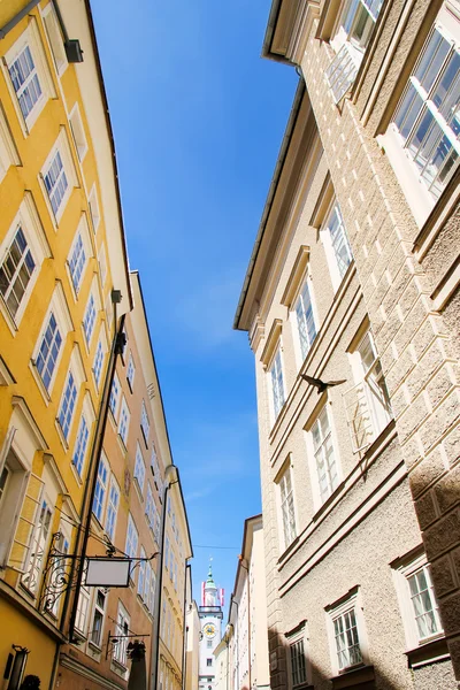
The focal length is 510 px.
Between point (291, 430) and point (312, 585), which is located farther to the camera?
point (291, 430)

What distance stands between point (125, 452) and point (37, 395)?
378 inches

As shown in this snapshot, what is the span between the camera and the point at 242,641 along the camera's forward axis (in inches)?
1752

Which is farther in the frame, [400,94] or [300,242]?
[300,242]

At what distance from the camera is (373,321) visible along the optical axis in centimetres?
532

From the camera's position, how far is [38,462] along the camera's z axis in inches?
402

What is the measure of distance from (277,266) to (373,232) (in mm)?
8790

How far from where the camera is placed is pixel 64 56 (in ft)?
38.5

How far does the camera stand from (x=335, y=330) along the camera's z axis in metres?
9.34

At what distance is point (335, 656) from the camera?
781cm

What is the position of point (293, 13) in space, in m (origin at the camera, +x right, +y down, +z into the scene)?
(1.34, -6.95, 10.60)

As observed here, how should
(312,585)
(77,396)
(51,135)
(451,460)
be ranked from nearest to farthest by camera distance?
(451,460) < (312,585) < (51,135) < (77,396)

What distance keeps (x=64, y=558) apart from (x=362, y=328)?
7879 millimetres

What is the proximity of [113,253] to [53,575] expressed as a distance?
10.1 meters

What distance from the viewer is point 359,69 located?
6602mm

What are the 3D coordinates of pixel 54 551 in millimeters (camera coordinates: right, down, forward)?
(-3793, 4464, 10945)

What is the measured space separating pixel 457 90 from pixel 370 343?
164 inches

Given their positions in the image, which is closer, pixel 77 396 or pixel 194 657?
pixel 77 396

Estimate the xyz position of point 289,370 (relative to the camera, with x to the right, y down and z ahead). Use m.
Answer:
(1.46, 0.64, 12.45)

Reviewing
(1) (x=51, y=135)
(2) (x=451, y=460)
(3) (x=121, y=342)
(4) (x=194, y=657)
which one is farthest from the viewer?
(4) (x=194, y=657)

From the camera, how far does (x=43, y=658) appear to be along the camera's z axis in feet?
32.6

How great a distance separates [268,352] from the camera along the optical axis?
574 inches

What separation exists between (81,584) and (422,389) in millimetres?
10243
